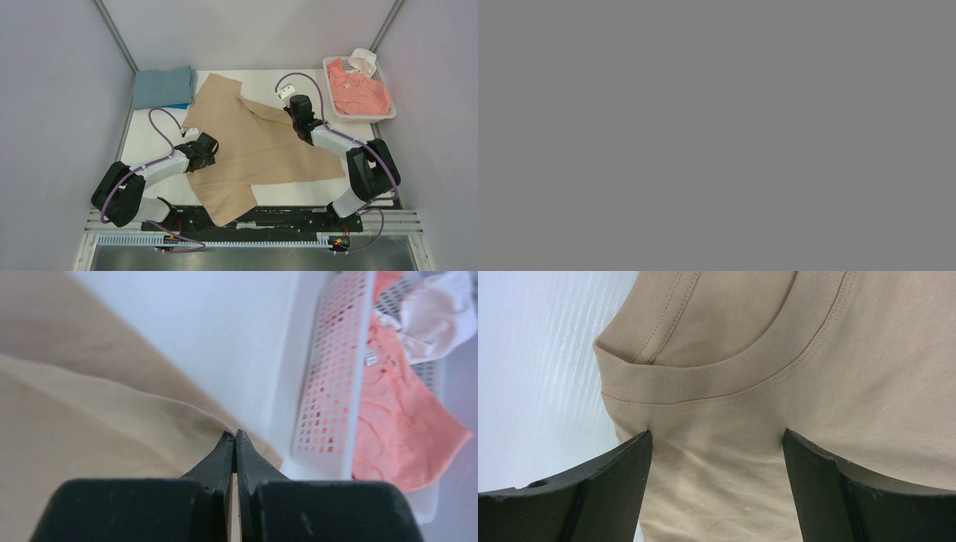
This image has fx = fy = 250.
How far past the fingertips, in the pointing direction, is the ribbed collar at <703, 378>?
A: 5 cm
B: 2 cm
B
Is the pointing axis of your fingers within 1.4 cm of the ribbed collar at <703, 378>?
A: No
B: Yes
A
